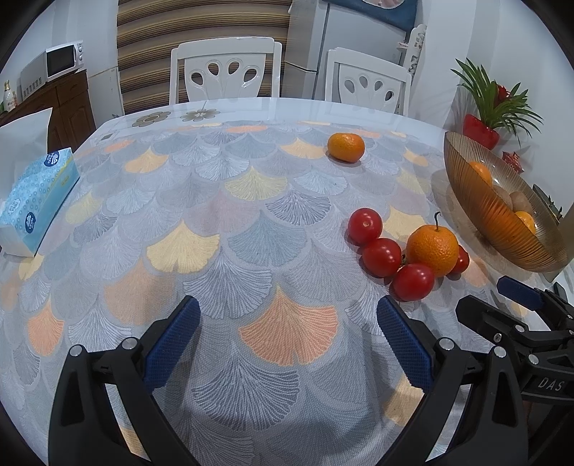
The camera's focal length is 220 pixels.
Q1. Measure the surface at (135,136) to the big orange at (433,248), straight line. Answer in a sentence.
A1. From the surface at (135,136) to the big orange at (433,248) it is 38.8cm.

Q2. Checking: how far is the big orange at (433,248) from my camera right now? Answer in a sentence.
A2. In camera coordinates, the big orange at (433,248) has a depth of 13.3cm.

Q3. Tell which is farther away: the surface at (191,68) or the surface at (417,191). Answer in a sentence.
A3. Given the surface at (191,68) and the surface at (417,191), the farther one from the lens is the surface at (191,68).

